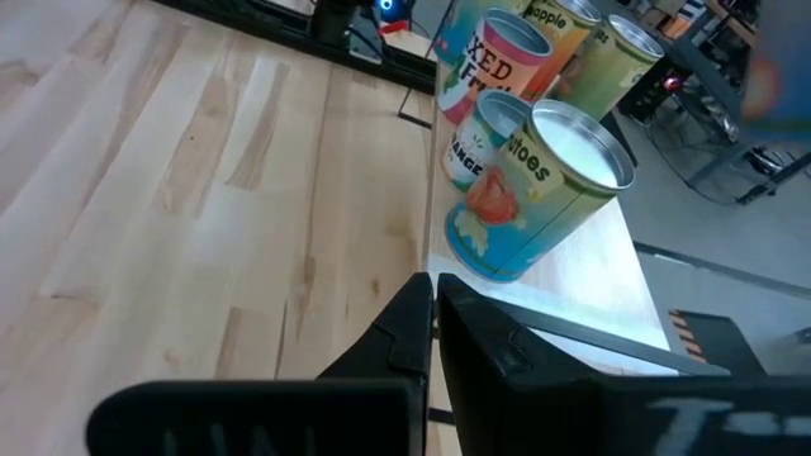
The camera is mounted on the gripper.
Prompt: Estimate one of the cans's real width, not how big it looks in the image. Report lengths in mm. Use a full sentence.
Response: A gripper closing on one of the cans needs an opening of about 60 mm.

Prompt: What would a ruler say the cans is, lengthwise? Report lengths in mm. Use a full sentence.
Response: Physically, the cans are about 114 mm in length.

